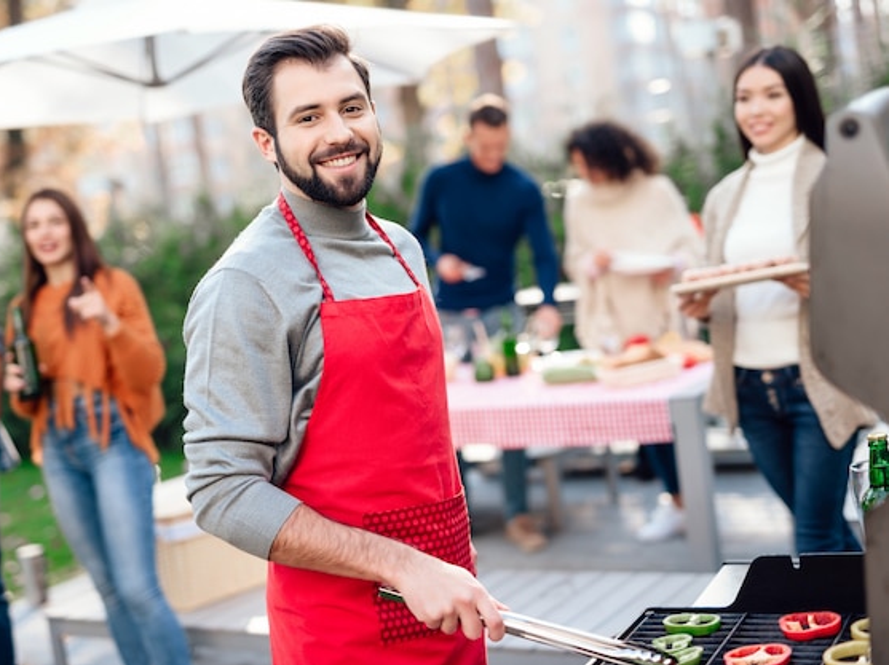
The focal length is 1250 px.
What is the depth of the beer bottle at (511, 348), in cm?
536.3
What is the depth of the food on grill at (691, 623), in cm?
194.1
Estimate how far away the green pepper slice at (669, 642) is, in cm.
186.2
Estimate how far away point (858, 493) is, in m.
1.973
